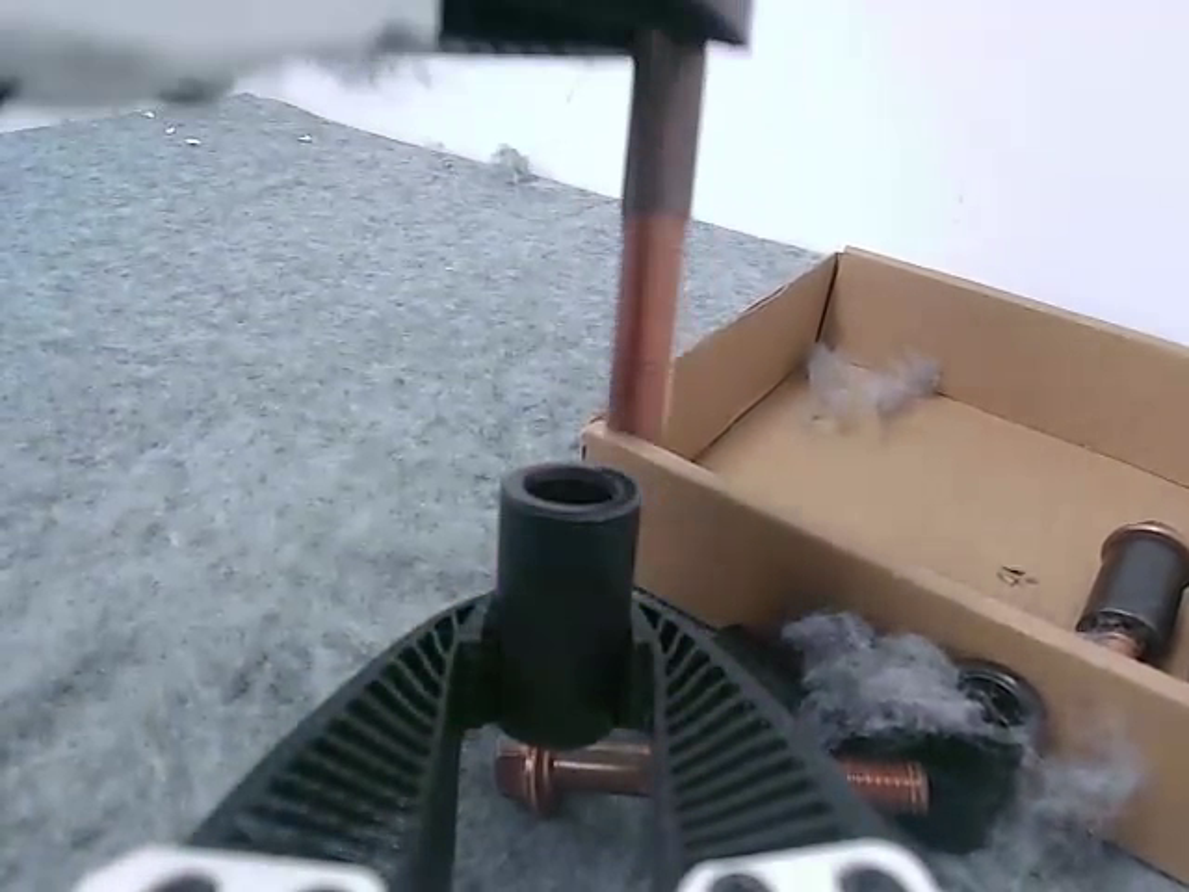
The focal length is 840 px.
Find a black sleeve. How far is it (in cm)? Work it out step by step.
Position in the image: (565, 577)
Endpoints: (555, 748), (571, 464)
Apparent size = √((571 - 555)² + (748 - 464)²) = 284 px
True size ≈ 4.0 cm
Distance from the camera = focal length · true size / apparent size = 840 · 4.0 / 284 = 11.8 cm
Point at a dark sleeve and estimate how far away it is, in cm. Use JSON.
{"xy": [994, 697], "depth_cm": 14.7}
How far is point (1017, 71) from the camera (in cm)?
34.5
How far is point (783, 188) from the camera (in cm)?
42.4
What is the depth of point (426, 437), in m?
0.270
